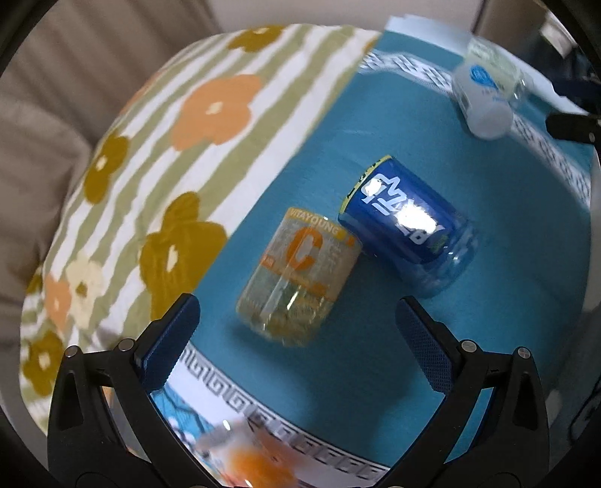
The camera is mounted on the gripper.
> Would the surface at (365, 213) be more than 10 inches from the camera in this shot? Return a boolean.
false
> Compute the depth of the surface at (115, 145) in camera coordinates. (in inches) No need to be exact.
22 inches
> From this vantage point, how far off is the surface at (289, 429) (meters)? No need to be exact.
0.14 meters
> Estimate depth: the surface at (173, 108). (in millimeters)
559 millimeters
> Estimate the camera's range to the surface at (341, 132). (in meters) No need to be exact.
0.22 meters
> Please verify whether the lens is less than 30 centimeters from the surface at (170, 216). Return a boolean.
false
